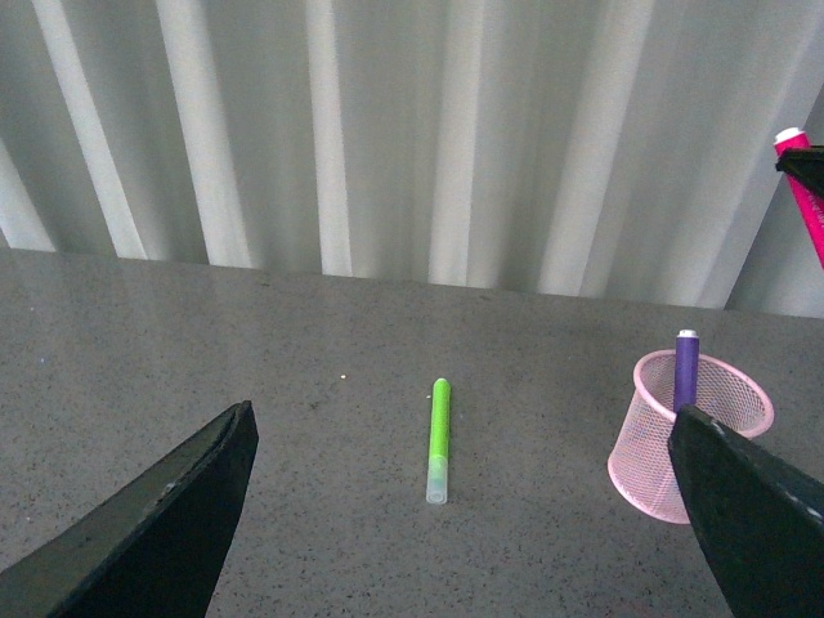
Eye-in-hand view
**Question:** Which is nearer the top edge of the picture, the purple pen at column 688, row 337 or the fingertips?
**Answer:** The purple pen at column 688, row 337.

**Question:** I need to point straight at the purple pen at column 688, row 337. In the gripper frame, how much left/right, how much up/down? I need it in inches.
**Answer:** Right by 7.7 in, down by 5.2 in.

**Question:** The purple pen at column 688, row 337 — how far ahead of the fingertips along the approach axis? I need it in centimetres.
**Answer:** 24.1 cm.

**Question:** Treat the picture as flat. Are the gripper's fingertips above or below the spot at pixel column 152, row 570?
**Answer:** Above.

